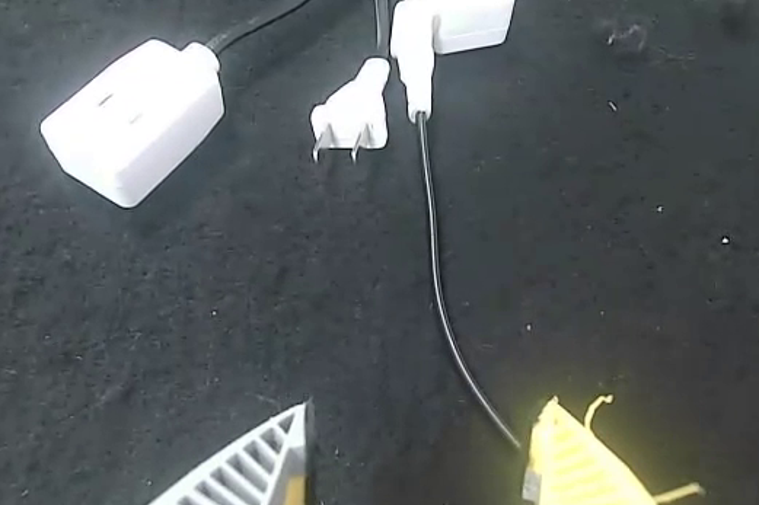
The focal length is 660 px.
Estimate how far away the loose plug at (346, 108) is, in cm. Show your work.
Real size ≈ 2.3 cm
Opposite edges: (313, 108), (385, 108)
Apparent size = 385 - 313 = 72 px
Depth = focal length * real size / apparent size = 660 * 2.3 / 72 = 21.1 cm
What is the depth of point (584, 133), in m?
0.238
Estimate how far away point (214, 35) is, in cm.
24.3
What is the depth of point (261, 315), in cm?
19.2
